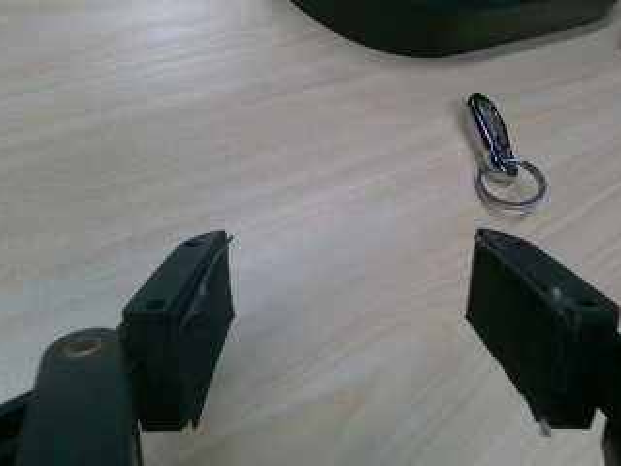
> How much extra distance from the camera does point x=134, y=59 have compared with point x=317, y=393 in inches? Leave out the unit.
1.7
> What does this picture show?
An open black gripper is held over a light wood-grain surface, with a shiny metal clip on a ring to the right and part of a dark object at the top edge.
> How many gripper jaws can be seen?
There are two gripper jaws.
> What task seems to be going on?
Possibly reaching to pick up a keyring clip
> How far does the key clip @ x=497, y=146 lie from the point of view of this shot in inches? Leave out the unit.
7.8
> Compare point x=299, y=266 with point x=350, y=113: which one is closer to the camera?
point x=299, y=266
